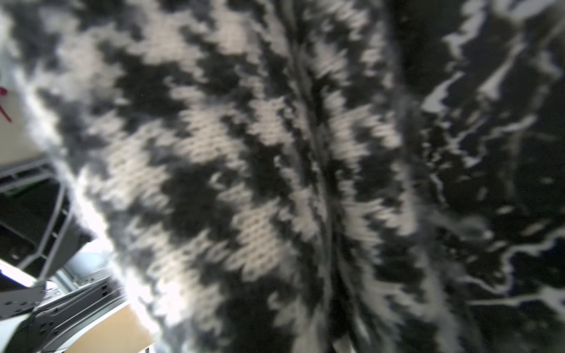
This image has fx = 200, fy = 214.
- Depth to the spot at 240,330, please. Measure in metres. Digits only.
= 0.044
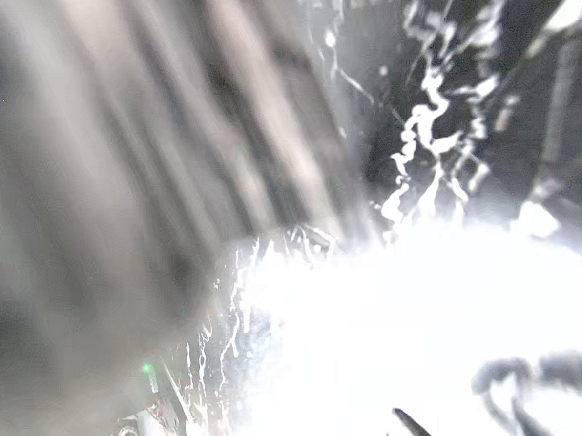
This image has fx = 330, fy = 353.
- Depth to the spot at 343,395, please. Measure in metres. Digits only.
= 0.149
